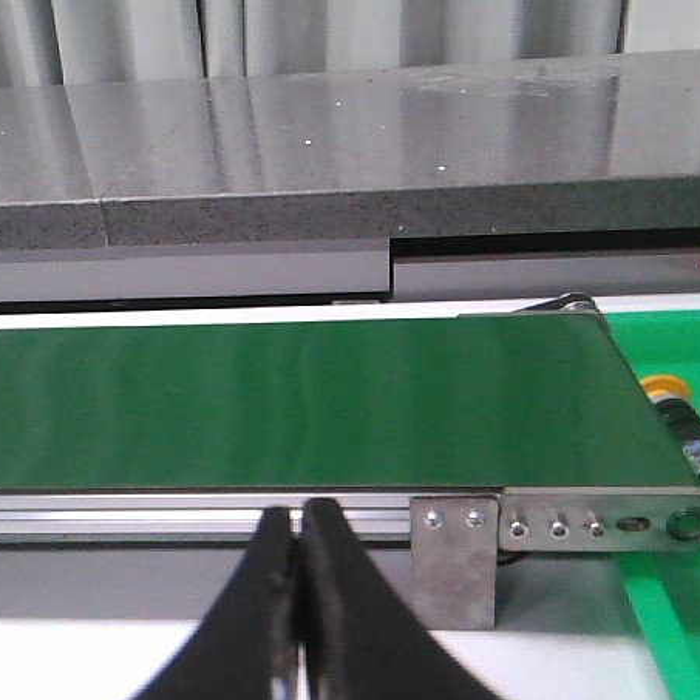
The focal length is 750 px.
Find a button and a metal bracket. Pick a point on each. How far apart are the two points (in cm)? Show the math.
Button: pixel (668, 385), depth ≈ 39.4 cm
Metal bracket: pixel (453, 558), depth ≈ 29.7 cm
Difference in the image plane ≈ 14.5 cm
Depth difference = 39.4 - 29.7 = 9.7 cm
Distance = √(difference in the image plane² + depth difference²) = √(14.5² + 9.7²) = 17.4 cm
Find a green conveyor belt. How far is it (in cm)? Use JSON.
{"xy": [207, 408], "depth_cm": 35.3}
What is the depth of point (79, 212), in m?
0.578
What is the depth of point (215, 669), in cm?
7.2
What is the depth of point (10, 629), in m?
0.340
